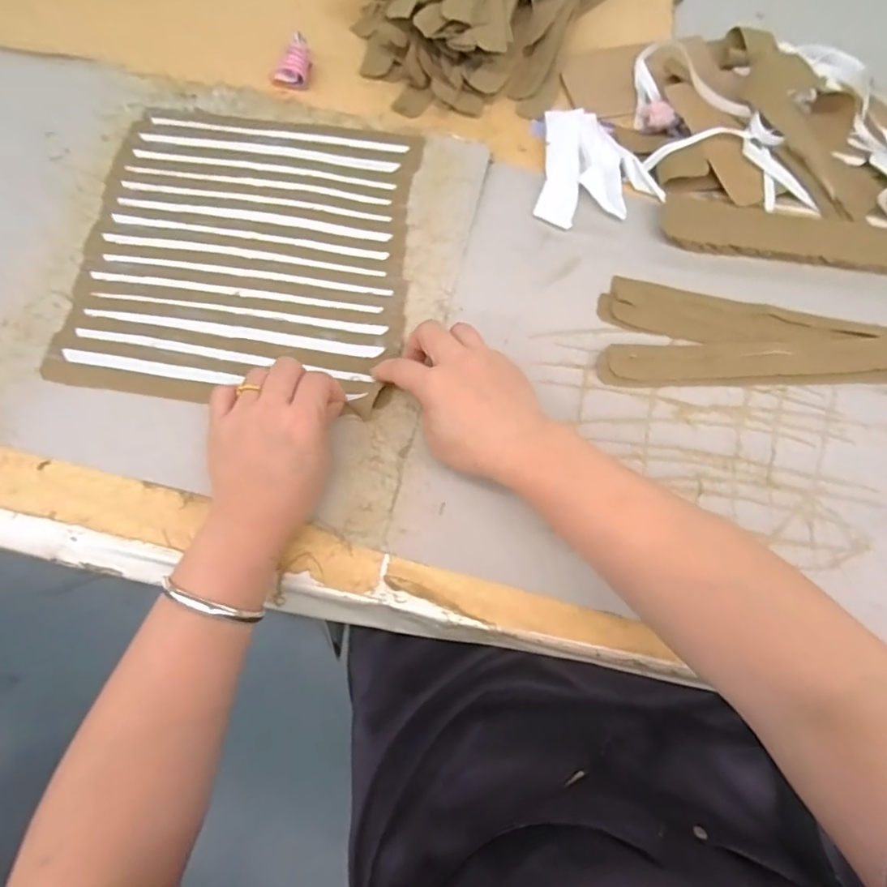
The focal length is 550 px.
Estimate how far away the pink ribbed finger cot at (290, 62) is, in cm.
50.6
